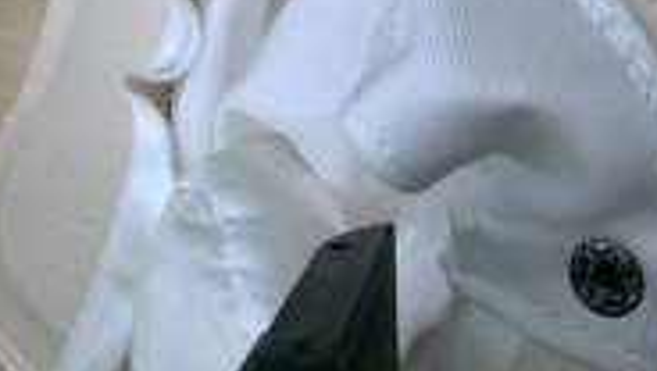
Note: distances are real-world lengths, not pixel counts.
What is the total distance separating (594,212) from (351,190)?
0.098 meters

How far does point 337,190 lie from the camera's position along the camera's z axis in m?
0.180

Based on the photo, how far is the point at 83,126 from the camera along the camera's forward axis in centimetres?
28.7

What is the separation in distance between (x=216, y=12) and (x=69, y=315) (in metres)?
0.130

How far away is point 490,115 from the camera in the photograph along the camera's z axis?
0.083 metres

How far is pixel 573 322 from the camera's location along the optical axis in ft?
0.299

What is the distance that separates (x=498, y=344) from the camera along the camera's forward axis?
0.099 m

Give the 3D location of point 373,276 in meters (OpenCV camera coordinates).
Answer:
(0.005, 0.010, 0.088)

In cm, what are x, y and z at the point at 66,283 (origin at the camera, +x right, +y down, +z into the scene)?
(-8.8, 3.5, 29.0)

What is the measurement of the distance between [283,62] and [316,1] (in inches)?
0.66

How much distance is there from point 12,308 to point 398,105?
10.42 inches

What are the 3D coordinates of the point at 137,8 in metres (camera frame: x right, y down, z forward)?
(-0.058, -0.056, 0.267)

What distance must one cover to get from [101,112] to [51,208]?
0.144 ft

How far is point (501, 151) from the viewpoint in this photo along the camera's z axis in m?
0.087

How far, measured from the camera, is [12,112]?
0.316 meters

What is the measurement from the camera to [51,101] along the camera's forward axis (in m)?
0.301

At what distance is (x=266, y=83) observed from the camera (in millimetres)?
199
